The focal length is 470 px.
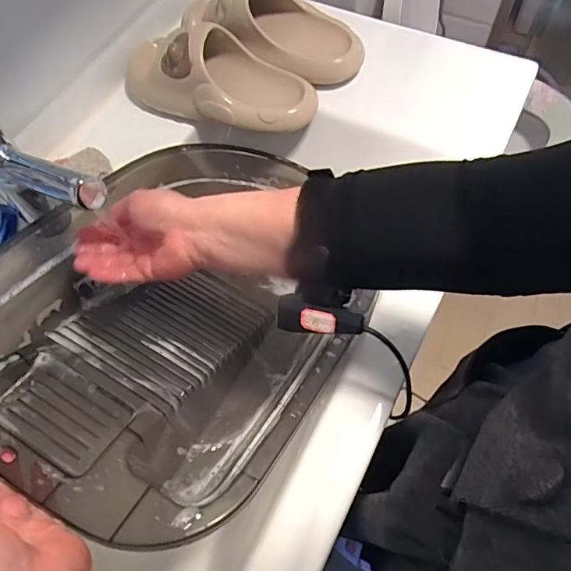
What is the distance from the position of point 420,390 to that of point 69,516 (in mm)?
1191

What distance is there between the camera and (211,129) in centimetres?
63.4

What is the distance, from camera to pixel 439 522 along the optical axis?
0.29 m

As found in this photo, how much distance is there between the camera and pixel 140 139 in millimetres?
639

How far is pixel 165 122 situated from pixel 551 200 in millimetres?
506

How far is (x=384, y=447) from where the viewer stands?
0.45 metres

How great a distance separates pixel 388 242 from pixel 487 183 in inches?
2.85

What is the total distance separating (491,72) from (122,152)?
0.53 metres

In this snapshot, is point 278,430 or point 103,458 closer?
point 103,458

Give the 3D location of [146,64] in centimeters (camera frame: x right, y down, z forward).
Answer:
(-18.0, -28.7, 61.1)

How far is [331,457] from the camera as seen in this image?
446 mm

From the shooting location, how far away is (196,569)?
44.7 cm

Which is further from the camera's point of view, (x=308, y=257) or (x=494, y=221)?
(x=308, y=257)

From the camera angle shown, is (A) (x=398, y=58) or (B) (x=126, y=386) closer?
(B) (x=126, y=386)

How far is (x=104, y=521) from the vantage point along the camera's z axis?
0.32m

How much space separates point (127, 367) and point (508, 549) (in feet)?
1.10

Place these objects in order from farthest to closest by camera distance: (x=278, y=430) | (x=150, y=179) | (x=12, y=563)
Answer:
1. (x=150, y=179)
2. (x=278, y=430)
3. (x=12, y=563)

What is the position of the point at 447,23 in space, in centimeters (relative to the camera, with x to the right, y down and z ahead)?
(53.4, -86.5, 155.4)

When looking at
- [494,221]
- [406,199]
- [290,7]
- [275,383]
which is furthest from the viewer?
[290,7]

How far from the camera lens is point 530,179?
0.929 feet

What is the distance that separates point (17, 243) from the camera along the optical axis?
0.47 m

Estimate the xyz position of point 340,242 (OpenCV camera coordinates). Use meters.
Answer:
(0.039, -0.030, 0.332)

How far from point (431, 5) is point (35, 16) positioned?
1.04 meters
